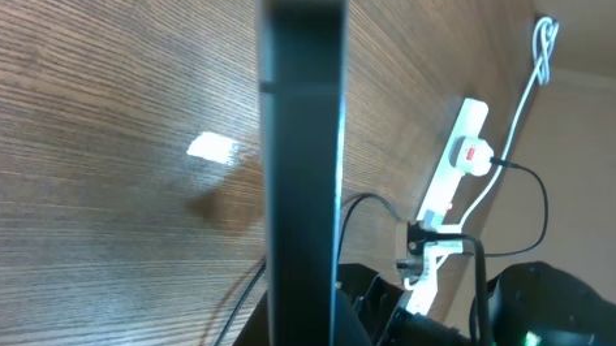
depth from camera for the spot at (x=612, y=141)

34 in

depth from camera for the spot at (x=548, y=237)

35 in

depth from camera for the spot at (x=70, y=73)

8 in

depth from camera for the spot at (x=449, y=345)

11 in

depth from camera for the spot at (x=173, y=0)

9 in

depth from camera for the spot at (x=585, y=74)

35 in

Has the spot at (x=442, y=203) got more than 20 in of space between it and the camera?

yes

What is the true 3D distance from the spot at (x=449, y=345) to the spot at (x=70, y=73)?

11 in

